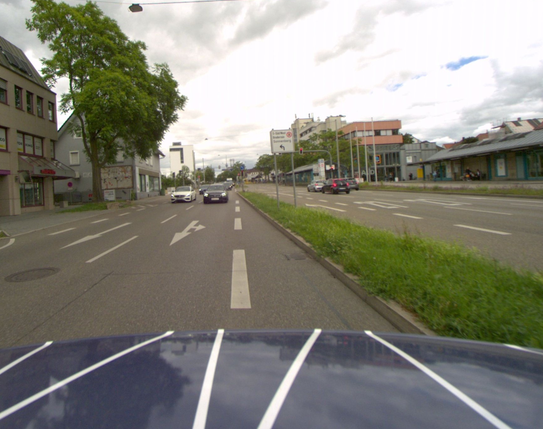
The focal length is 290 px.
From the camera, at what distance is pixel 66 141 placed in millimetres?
28293

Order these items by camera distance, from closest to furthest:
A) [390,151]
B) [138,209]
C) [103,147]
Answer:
1. [138,209]
2. [103,147]
3. [390,151]

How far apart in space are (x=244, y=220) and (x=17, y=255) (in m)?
7.29

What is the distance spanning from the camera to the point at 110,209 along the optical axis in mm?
18956

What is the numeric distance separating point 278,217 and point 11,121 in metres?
20.1

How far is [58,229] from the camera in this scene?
10608 mm

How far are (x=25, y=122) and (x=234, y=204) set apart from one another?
1673 centimetres

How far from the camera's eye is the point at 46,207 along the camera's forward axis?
809 inches

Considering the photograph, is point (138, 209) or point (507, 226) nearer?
point (507, 226)

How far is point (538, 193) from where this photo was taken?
1771 centimetres

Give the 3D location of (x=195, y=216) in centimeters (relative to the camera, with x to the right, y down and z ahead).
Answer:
(-402, 11, 1424)

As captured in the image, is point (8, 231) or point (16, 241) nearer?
point (16, 241)

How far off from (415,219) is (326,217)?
319cm

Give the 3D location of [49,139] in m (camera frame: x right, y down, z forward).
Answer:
(-18.52, -6.11, 20.45)

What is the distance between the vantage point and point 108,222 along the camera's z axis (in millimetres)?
12637

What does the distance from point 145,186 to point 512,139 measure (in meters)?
40.6

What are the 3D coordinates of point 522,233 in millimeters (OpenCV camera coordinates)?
(5727, 376, 8002)

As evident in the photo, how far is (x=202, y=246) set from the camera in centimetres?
756

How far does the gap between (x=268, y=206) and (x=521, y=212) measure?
9162 mm

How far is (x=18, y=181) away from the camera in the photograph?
56.5 feet

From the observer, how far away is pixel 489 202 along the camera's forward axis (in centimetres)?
1535

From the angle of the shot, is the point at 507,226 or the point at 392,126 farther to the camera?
the point at 392,126

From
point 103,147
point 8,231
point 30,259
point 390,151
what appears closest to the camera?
point 30,259
